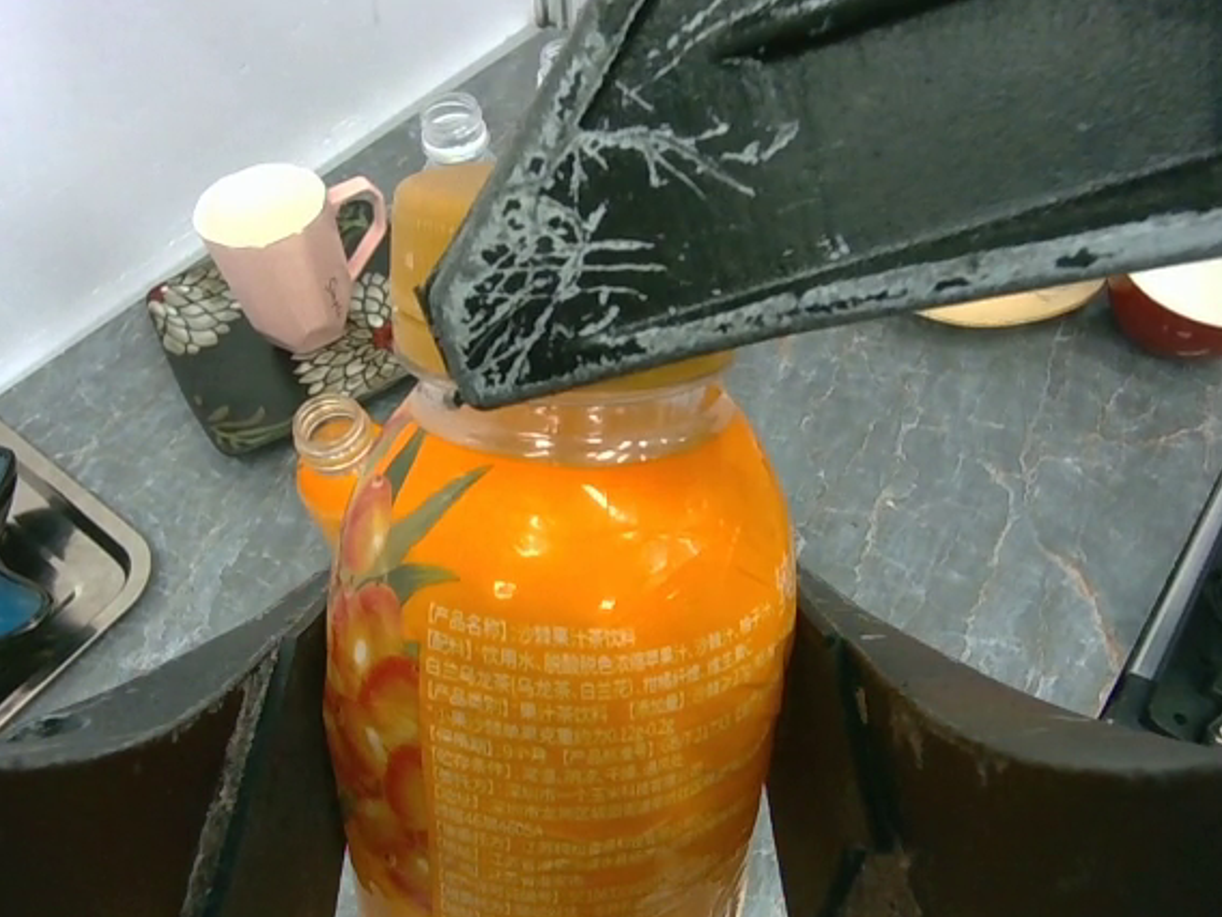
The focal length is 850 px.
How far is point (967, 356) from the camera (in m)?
0.589
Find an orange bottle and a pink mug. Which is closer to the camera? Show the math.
Orange bottle: at (560, 593), depth ≈ 8.7 cm
Pink mug: at (265, 220), depth ≈ 53.9 cm
Compare the depths: 8.7 < 53.9
Answer: orange bottle
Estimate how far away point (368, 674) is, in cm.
9.5
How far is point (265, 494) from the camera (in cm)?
55.4
